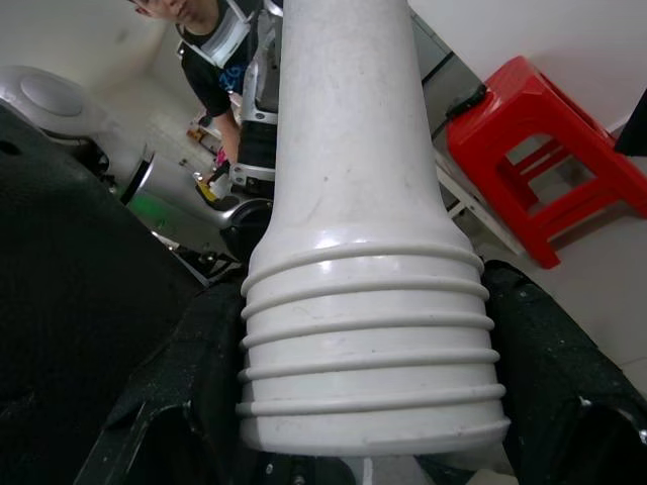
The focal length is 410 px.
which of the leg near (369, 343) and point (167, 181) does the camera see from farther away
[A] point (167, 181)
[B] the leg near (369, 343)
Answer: [A]
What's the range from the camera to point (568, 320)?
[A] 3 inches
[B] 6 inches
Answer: [A]
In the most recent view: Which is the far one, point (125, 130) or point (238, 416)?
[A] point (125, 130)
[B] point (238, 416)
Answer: [A]
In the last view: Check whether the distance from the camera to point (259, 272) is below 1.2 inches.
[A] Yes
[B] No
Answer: [B]
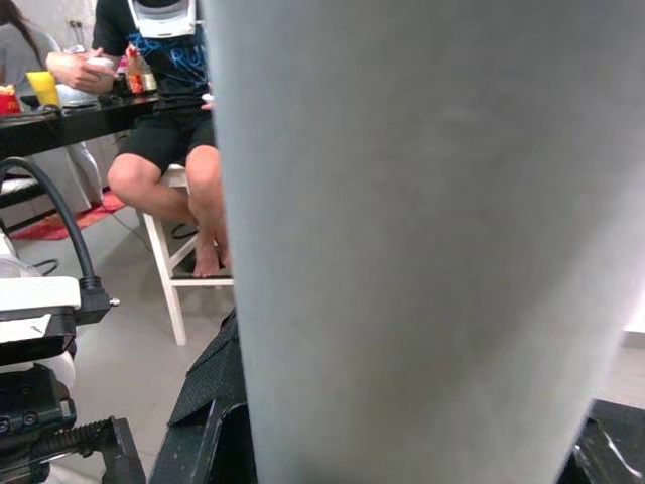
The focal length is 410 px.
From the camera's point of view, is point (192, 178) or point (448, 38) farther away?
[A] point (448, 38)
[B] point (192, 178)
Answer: [B]
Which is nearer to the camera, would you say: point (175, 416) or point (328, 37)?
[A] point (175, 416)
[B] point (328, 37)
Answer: [B]
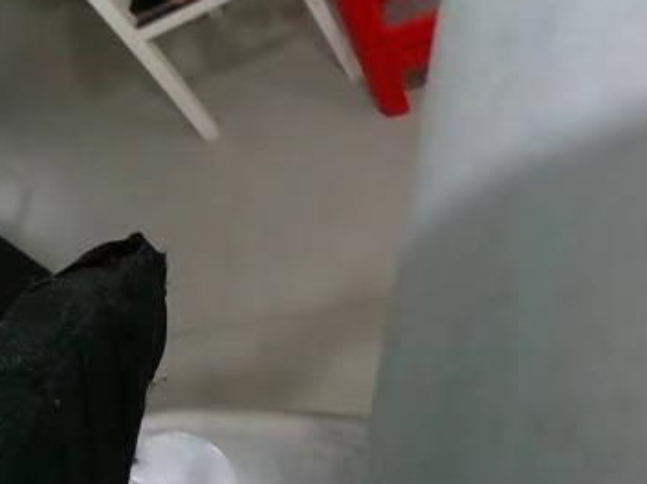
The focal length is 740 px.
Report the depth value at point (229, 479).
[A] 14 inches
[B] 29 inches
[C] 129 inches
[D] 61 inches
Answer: [A]
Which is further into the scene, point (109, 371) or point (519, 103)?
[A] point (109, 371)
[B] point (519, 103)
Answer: [A]
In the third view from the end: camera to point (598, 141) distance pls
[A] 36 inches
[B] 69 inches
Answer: [A]
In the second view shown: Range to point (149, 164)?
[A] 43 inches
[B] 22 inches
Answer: [A]
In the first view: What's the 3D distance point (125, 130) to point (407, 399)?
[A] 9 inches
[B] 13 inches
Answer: [B]
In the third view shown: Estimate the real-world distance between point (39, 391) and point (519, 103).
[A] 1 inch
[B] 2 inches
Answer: [B]
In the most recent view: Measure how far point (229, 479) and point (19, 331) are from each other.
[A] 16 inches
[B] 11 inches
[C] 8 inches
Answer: [B]
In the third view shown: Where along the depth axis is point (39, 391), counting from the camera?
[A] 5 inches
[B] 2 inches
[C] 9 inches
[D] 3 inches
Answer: [D]
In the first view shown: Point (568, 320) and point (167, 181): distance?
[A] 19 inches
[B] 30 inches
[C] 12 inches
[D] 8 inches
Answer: [C]
